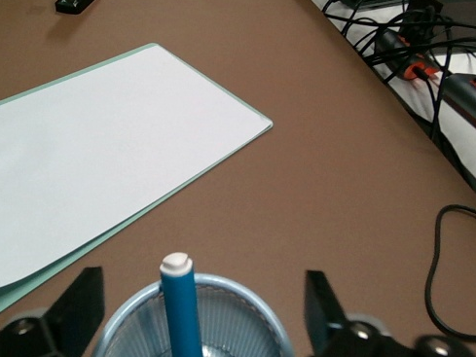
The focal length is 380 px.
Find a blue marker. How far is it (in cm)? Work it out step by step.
Location: (181, 316)
Endpoints: (166, 316), (197, 313)
Span in pixels = sqrt((197 - 166)^2 + (316 - 313)^2) = 31 px
Physical span: about 1.4 cm
Distance from the camera = focal length * physical span / span in pixels = 380 * 1.4 / 31 = 17.2 cm
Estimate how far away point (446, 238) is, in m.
0.336
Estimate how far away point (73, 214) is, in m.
0.314
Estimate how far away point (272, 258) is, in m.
0.306
